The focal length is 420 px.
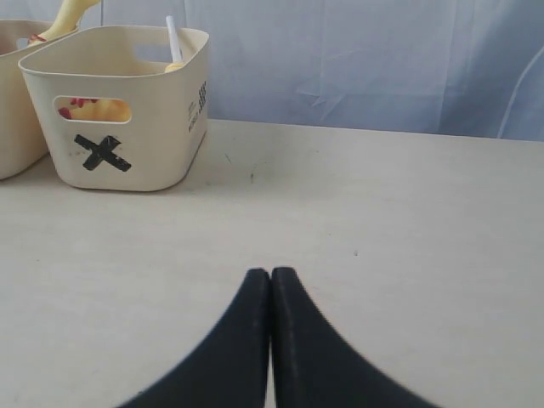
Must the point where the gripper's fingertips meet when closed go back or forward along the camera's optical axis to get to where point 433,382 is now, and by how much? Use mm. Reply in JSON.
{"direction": "forward", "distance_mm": 183}

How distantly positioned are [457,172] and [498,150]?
110mm

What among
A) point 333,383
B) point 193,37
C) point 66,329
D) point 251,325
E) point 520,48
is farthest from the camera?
point 520,48

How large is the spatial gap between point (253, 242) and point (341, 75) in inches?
17.79

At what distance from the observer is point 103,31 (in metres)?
0.618

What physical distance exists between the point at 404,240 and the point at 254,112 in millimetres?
484

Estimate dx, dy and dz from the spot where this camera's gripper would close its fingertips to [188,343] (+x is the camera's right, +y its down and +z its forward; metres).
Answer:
(-0.063, 0.091, 0.205)

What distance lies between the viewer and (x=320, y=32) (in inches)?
29.06

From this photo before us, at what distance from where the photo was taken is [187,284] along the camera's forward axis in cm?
37.9

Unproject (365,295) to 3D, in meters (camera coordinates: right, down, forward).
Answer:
(0.084, 0.098, 0.373)

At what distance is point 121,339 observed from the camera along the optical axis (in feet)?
1.076

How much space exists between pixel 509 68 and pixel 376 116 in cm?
23.0

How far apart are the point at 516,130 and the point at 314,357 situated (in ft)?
2.709

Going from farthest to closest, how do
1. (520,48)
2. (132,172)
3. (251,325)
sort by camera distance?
(520,48) > (132,172) > (251,325)

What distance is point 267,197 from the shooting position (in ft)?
1.659

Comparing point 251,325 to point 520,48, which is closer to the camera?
point 251,325

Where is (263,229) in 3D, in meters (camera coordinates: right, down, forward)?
(-0.007, 0.048, 0.450)

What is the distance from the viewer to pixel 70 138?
46.5 cm

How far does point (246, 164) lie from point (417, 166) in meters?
0.236

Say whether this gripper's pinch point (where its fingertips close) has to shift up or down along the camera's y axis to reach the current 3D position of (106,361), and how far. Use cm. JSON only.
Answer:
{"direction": "down", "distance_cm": 9.8}

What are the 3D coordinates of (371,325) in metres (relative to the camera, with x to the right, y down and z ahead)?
(0.083, 0.114, 0.345)

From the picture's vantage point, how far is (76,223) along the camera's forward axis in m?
0.452

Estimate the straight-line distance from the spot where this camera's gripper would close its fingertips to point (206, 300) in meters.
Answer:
0.258

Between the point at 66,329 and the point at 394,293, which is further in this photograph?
the point at 394,293

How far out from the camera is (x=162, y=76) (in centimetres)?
43.2

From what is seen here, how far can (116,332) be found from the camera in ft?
1.093

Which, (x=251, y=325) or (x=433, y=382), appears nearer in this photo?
(x=251, y=325)
